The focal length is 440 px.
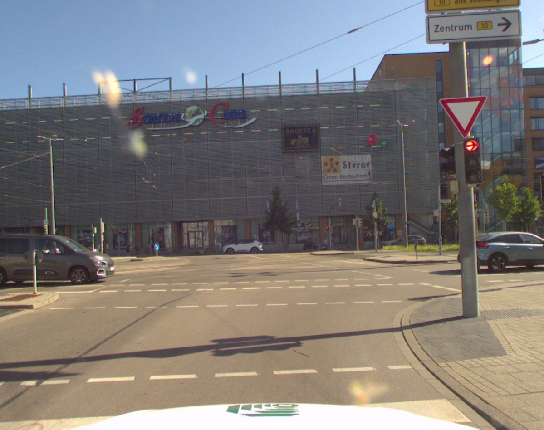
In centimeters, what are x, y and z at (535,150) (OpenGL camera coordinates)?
(3977, 950, -6862)

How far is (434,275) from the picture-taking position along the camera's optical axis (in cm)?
1599

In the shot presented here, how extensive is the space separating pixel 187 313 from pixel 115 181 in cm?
5900

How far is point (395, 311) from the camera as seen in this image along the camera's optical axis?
9104 mm

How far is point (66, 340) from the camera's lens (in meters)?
6.55

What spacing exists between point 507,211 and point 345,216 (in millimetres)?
25185

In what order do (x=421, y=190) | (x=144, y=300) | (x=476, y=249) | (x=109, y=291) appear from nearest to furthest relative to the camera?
(x=144, y=300) < (x=109, y=291) < (x=476, y=249) < (x=421, y=190)

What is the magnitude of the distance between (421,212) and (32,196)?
56.9 meters

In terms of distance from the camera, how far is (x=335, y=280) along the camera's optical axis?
14660 mm

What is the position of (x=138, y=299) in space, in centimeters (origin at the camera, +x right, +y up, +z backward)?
(-335, -208, -1078)

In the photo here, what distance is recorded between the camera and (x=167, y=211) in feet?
207

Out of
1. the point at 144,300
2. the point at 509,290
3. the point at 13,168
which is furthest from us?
the point at 13,168

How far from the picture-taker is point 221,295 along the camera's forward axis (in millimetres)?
11543

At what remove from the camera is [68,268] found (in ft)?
48.4

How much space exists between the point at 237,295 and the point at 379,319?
4.41 meters

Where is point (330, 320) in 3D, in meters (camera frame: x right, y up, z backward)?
(1.08, -1.94, -8.10)

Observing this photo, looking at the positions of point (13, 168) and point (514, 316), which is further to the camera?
point (13, 168)

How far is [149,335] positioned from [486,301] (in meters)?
7.22

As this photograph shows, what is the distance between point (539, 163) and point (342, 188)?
31.2 metres

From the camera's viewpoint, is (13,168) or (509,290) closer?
(509,290)

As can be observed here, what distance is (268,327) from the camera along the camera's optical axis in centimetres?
744

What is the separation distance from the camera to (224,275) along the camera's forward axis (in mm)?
17349

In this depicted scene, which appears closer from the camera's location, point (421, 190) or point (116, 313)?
point (116, 313)
